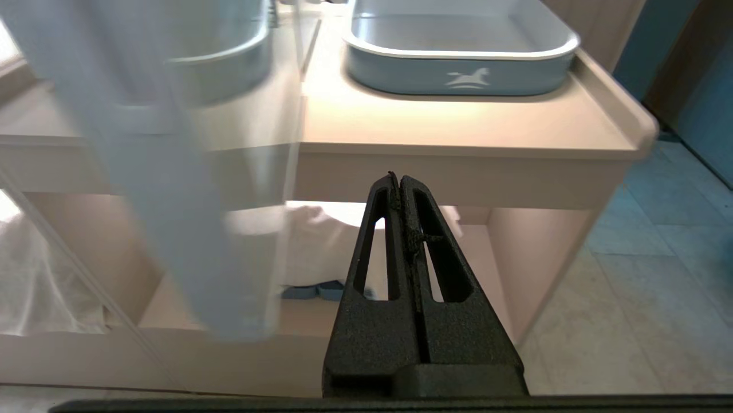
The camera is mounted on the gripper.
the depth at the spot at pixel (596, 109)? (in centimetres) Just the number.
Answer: 49.7
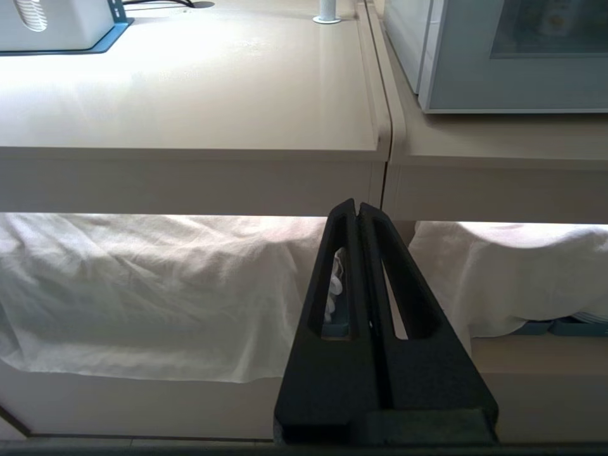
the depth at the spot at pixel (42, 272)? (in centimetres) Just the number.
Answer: 81.9
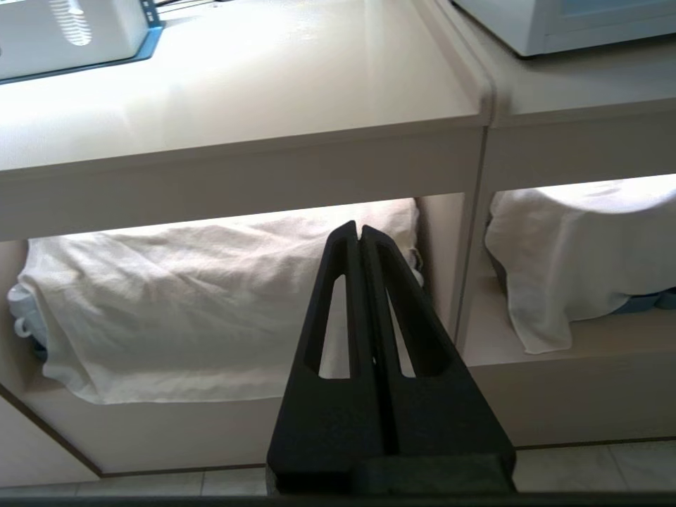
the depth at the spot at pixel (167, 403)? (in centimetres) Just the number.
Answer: 85.5
